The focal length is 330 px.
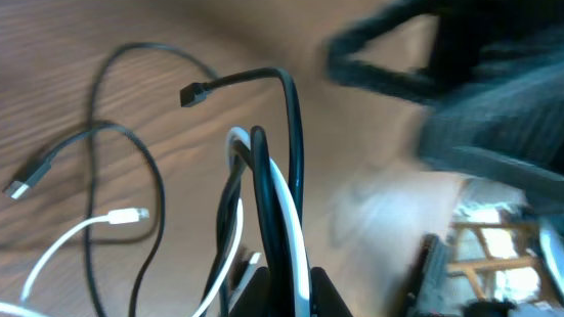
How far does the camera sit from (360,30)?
0.453 ft

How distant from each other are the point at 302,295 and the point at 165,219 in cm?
27.4

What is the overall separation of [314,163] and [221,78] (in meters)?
0.177

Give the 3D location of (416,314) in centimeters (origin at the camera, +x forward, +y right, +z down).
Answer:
(50.2, 20.9, 24.3)

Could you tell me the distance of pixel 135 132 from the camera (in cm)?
32.7

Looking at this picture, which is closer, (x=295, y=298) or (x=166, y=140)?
(x=295, y=298)

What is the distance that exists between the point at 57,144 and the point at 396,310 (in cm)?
51.0

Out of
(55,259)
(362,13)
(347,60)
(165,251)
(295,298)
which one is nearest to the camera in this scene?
(295,298)

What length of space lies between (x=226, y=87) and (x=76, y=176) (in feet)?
0.653

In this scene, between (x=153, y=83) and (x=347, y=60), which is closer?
(x=347, y=60)

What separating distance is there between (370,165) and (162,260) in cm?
38.9

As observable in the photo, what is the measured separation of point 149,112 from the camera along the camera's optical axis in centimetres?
34.2

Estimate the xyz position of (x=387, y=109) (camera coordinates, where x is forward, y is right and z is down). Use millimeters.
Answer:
(678, 216, -99)

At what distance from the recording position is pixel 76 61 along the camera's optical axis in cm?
31.0

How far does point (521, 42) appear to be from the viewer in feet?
0.428

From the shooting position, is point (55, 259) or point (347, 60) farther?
point (55, 259)

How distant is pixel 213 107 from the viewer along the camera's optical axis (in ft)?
1.297

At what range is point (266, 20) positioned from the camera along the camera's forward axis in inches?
19.80

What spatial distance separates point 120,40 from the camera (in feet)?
1.125

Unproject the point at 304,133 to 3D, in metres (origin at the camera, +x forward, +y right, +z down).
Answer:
(0.488, 0.033, -0.037)

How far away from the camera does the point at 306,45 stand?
1.808ft

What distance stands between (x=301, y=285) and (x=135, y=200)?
0.889ft

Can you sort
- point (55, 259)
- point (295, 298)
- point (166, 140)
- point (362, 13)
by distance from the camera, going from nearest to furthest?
1. point (295, 298)
2. point (55, 259)
3. point (166, 140)
4. point (362, 13)
